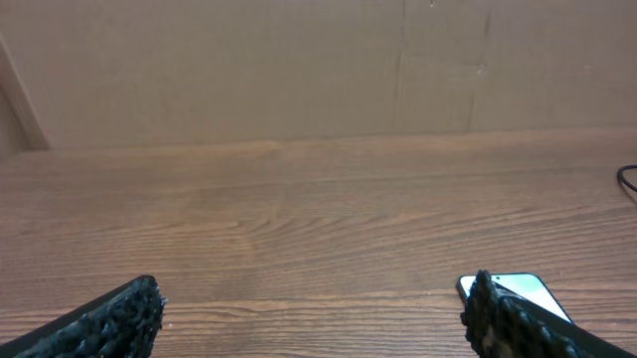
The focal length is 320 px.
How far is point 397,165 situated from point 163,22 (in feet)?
1.445

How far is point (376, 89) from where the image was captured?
58.2cm

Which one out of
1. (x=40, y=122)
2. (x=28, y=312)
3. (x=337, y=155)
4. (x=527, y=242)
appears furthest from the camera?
(x=40, y=122)

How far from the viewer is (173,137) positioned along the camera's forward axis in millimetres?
613

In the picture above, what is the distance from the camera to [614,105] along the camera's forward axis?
0.609m

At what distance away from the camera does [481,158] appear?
1.720ft

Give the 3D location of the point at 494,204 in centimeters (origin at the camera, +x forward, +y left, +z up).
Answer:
(41.4, -22.5, -3.1)

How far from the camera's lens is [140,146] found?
24.48 inches

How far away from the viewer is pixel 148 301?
0.089 meters

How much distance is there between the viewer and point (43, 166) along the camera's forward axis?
569 mm

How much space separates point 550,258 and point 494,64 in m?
0.378

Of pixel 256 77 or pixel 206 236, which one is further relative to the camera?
pixel 256 77

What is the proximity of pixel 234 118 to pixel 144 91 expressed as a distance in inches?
6.33

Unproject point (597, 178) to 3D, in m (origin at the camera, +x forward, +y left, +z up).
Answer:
(0.456, -0.398, 0.003)

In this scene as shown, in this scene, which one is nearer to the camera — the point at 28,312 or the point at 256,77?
the point at 28,312

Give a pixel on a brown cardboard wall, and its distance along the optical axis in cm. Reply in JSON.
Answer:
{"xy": [300, 69], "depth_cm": 56.0}

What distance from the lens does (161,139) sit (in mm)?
615

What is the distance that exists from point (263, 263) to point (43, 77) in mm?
539
